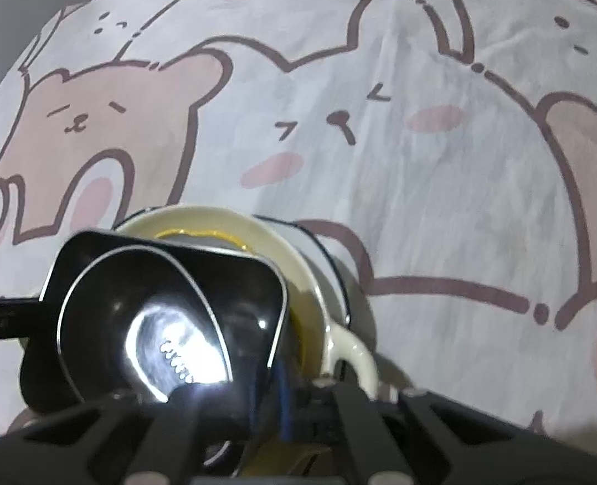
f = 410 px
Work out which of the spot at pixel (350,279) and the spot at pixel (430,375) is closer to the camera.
spot at pixel (430,375)

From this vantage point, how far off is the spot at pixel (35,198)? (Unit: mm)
375

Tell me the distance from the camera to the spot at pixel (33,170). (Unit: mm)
396

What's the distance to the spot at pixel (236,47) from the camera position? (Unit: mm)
408

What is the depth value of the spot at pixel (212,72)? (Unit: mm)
396

